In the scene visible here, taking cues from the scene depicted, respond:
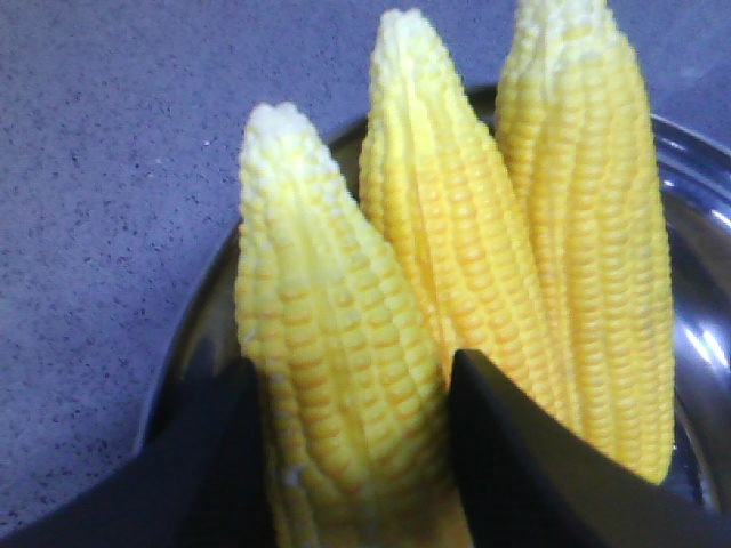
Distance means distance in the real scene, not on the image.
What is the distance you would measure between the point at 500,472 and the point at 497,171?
76 millimetres

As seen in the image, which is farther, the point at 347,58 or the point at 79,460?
the point at 347,58

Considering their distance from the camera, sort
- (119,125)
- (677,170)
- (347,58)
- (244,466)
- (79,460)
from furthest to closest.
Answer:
(347,58) → (119,125) → (79,460) → (677,170) → (244,466)

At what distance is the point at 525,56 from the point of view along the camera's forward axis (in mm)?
148

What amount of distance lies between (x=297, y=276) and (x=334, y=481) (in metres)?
0.037

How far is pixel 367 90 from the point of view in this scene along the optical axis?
354 millimetres

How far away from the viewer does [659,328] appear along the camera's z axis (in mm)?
163

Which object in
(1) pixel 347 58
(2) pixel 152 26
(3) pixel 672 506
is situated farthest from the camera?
(1) pixel 347 58

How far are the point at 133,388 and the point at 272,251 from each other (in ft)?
0.556

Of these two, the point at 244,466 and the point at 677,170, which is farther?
the point at 677,170

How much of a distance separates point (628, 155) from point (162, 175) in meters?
0.219

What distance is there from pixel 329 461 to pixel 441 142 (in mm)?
74

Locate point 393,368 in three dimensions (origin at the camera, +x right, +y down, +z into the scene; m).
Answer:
(0.008, 0.022, 0.105)

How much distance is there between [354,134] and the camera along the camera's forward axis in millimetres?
159

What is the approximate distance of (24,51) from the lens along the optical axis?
0.301m

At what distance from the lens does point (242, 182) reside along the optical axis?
0.354 ft

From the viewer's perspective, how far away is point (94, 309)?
25.0 cm

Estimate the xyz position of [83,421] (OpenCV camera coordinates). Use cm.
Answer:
(-10.8, 6.9, 23.0)

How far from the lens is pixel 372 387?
0.336 feet

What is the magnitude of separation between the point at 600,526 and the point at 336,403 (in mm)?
50

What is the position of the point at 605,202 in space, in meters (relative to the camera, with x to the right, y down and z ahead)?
(0.067, -0.012, 0.150)

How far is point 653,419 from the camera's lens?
0.170 metres

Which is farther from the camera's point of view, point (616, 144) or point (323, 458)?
point (616, 144)
